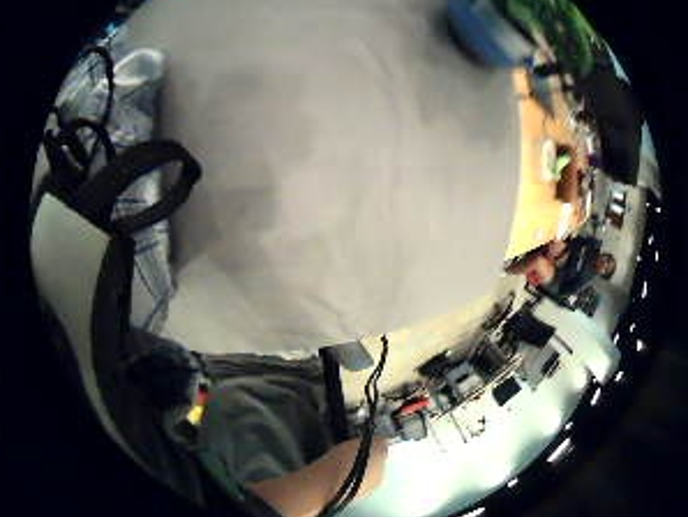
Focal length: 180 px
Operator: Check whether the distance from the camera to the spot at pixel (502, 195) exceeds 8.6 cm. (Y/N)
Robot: Y
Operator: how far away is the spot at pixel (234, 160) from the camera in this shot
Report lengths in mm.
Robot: About 132 mm
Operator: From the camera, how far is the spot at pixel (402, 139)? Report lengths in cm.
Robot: About 15 cm
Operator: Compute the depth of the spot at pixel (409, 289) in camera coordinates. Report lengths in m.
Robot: About 0.24 m
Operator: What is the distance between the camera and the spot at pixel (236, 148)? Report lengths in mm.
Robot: About 127 mm
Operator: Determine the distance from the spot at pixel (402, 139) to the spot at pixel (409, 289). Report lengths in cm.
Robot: About 19 cm
